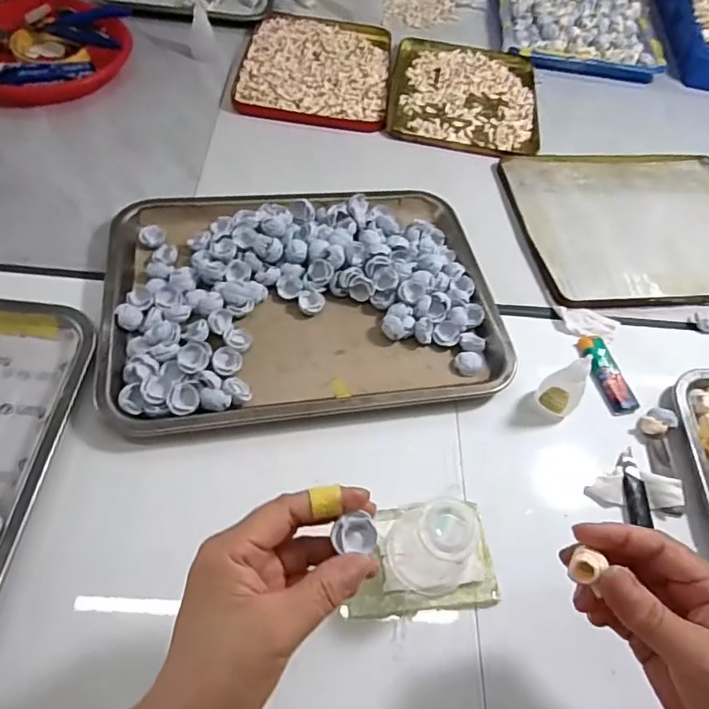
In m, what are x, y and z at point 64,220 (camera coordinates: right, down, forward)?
(-0.294, -0.135, 0.530)

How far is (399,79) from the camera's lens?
727 millimetres

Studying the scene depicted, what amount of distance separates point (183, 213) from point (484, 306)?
316 millimetres

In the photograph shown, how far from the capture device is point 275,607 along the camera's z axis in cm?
23.5

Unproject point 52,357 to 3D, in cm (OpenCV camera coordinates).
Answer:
(-25.6, 0.2, 44.3)

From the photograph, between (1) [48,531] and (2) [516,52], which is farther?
(2) [516,52]

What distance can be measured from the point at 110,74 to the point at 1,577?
1.953 ft

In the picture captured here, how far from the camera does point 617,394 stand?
47.2cm

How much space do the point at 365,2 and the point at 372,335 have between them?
1.896 ft

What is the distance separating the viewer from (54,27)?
678 millimetres

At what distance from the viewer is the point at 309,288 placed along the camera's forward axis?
49.1 cm

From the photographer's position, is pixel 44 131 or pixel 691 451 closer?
pixel 691 451

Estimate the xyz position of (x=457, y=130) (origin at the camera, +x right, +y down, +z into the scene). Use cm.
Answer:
(13.3, -28.9, 67.4)

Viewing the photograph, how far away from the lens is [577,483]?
0.436m

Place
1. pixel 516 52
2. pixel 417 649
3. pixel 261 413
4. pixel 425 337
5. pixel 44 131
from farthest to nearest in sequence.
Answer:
pixel 516 52 → pixel 44 131 → pixel 425 337 → pixel 261 413 → pixel 417 649

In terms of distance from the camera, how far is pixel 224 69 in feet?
2.297

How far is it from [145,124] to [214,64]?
15.2 cm

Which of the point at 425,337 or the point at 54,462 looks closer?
the point at 54,462

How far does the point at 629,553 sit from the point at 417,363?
236mm

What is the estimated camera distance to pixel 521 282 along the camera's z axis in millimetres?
552

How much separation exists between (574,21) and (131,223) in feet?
2.382

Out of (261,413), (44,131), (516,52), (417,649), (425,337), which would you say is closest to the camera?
(417,649)

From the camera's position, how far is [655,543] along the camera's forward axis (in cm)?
27.4
